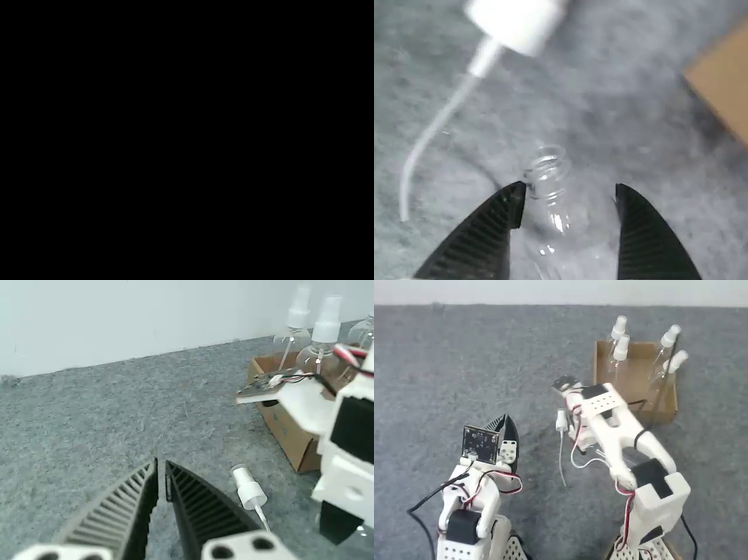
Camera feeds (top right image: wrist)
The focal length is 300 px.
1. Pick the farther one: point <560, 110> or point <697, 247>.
Point <697, 247>
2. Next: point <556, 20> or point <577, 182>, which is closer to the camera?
Point <556, 20>
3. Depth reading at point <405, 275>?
0.176m
